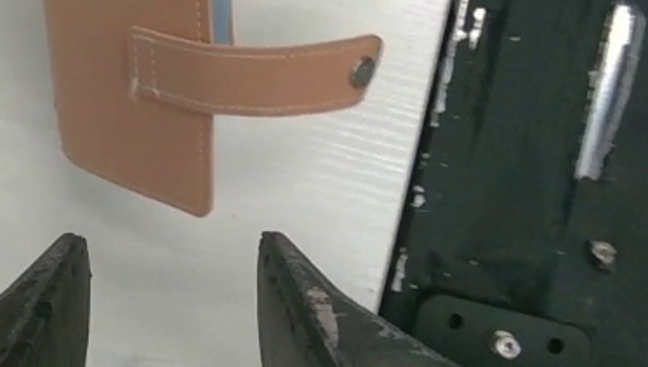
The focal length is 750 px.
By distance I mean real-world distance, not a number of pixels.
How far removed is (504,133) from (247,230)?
0.11 m

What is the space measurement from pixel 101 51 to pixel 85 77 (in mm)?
14

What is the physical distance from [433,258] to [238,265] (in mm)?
79

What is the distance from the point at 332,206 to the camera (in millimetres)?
317

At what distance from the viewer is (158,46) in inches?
8.06

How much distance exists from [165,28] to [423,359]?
0.14 meters

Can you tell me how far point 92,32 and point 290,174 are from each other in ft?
0.39

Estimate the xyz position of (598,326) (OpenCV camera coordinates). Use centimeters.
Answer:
(10.7, 5.7, 32.8)

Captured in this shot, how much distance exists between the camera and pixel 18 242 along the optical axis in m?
0.30

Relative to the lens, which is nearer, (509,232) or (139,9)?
(139,9)

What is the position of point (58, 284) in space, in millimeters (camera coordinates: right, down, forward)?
(-40, 15, 110)

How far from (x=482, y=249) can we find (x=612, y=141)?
0.220 feet

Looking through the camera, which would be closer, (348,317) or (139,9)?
(348,317)

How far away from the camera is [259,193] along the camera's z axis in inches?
12.32

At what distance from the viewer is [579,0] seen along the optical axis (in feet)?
1.06

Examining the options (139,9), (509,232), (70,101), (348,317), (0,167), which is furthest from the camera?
(509,232)

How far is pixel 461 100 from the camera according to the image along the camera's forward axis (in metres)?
0.32

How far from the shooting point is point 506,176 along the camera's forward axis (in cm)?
32.3

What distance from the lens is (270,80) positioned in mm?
206

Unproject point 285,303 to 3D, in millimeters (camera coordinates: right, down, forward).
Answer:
(-6, 17, 109)

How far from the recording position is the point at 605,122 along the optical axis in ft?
1.07

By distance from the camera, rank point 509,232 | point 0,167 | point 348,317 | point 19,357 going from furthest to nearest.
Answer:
point 509,232
point 0,167
point 348,317
point 19,357

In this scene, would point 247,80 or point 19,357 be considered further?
point 247,80
